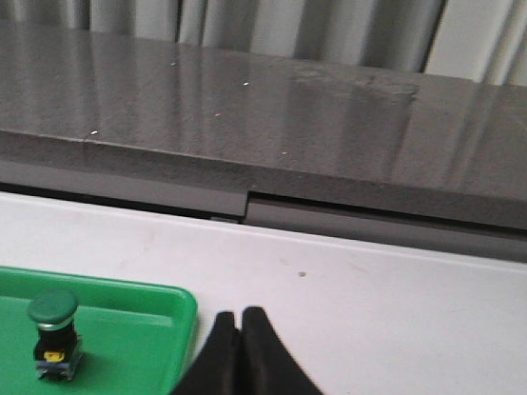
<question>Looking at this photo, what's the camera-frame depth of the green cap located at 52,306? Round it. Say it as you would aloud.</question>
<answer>fifteen inches</answer>
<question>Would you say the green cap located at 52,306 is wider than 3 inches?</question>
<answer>no</answer>
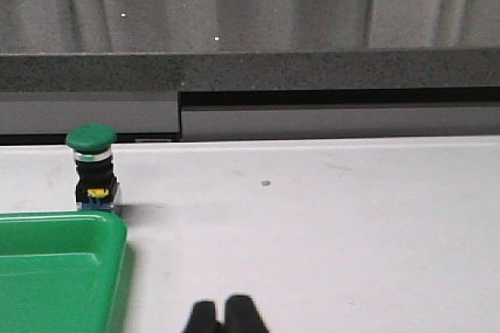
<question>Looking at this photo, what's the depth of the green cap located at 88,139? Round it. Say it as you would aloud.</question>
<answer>seventeen inches</answer>
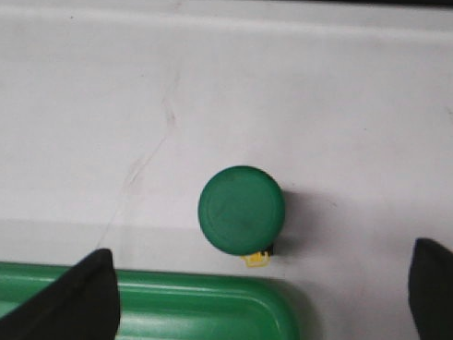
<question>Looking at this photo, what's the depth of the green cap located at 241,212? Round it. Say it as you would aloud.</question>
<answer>eight inches</answer>
